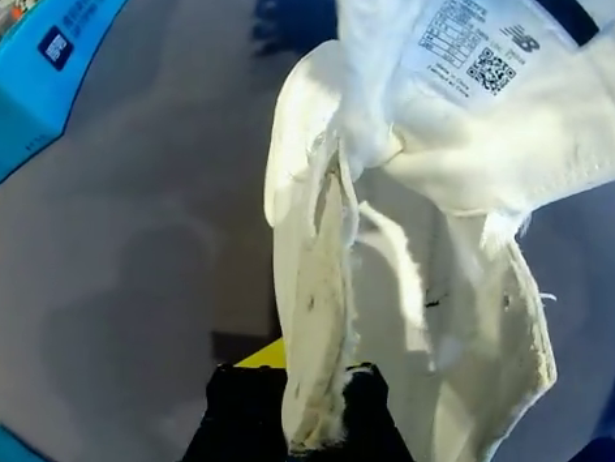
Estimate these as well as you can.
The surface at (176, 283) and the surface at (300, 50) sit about 21.6 cm from each other.
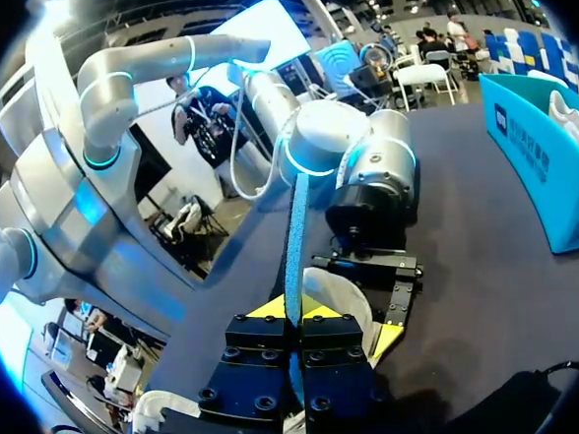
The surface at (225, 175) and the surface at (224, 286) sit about 139.1 cm from each other.
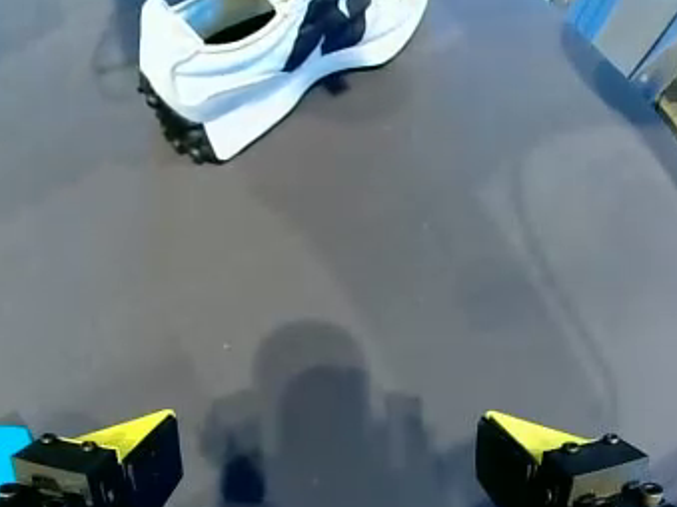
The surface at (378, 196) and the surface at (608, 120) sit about 24.9 cm from each other.
